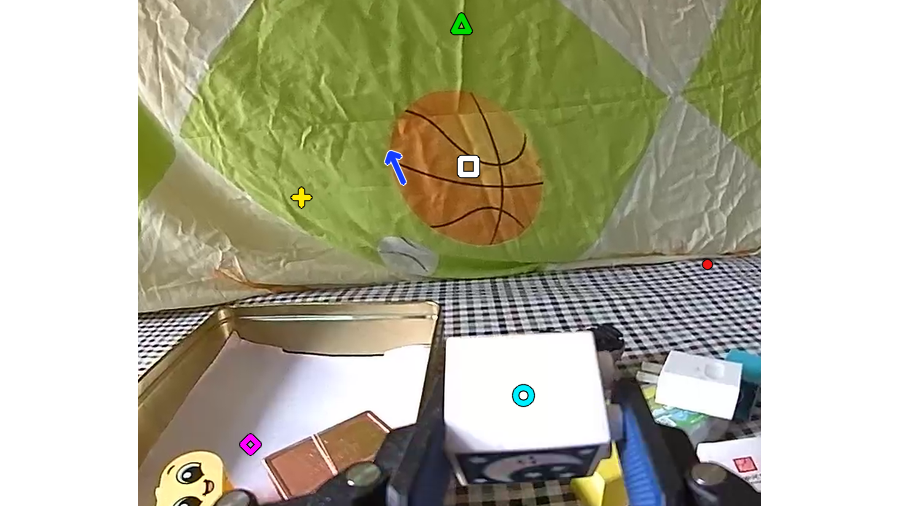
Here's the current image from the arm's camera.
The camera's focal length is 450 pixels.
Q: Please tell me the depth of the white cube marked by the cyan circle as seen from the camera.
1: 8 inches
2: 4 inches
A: 2
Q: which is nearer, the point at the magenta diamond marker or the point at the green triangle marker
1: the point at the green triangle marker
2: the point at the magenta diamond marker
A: 2
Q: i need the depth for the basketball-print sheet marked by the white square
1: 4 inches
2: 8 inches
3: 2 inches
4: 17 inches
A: 4
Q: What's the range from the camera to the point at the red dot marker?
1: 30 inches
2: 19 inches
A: 2
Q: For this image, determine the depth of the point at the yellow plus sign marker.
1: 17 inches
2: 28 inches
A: 1
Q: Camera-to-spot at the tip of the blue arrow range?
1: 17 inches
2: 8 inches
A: 1
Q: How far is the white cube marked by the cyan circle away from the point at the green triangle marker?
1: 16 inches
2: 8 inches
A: 1
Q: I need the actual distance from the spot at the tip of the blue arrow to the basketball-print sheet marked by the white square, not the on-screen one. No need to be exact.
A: 3 inches
